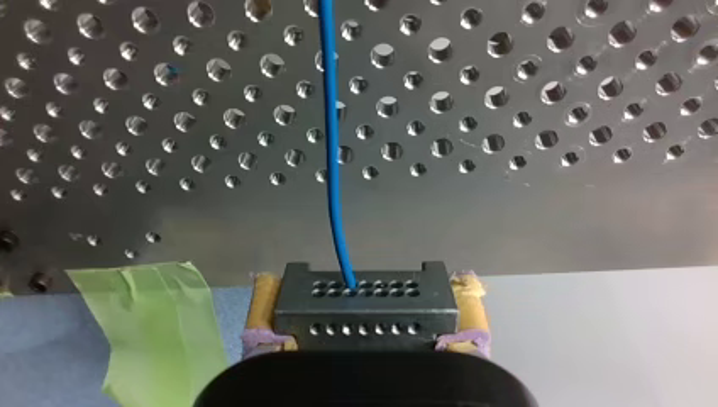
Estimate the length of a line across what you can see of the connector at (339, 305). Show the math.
Real size ≈ 4.0 cm
Endpoints: (275, 305), (456, 305)
Size in the image = 456 − 275 = 181 px
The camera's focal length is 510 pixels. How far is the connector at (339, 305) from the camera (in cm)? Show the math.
Depth = focal length × real size / size in the image = 510 × 4.0 / 181 = 11.3 cm
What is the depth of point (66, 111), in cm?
19.9
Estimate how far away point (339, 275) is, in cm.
12.2
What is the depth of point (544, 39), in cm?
17.3
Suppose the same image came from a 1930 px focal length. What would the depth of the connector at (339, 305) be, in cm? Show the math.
Depth = focal length × real size / size in the image = 1930 × 4.0 / 181 = 42.7 cm
